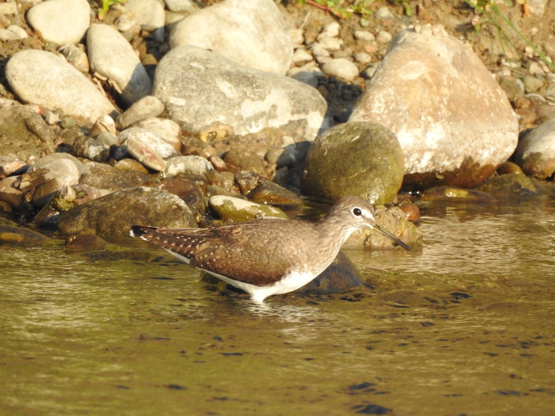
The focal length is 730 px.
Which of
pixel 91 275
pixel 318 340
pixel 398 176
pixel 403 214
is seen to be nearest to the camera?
pixel 318 340

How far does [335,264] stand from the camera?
25.5ft

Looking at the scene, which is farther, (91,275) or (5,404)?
(91,275)

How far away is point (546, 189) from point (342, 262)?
7189mm

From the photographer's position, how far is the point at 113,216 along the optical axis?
31.0 feet

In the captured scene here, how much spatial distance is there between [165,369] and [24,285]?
8.37ft

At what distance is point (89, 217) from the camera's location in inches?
372

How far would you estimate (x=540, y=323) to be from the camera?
6.55 meters

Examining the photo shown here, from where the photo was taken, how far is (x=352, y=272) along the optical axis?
305 inches

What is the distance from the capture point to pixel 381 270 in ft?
27.6

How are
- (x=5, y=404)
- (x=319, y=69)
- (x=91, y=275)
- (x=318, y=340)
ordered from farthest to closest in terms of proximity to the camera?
(x=319, y=69), (x=91, y=275), (x=318, y=340), (x=5, y=404)

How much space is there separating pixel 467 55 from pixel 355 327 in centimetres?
874

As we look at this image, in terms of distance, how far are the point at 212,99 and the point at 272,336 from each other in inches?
320

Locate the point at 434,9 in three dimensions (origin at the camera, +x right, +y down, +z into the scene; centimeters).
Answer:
(371, -471, 1728)

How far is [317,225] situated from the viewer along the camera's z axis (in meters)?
7.08

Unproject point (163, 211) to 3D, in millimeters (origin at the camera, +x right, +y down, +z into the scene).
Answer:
(-1481, 39, 9508)

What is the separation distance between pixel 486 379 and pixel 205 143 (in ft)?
29.1

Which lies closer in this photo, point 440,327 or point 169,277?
point 440,327

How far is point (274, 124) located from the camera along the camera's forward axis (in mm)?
13602

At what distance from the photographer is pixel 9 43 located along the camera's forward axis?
14047 mm

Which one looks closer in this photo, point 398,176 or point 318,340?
point 318,340

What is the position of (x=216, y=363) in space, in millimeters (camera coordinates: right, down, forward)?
(-452, 1154, 5422)

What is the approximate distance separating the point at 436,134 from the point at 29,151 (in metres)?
6.90
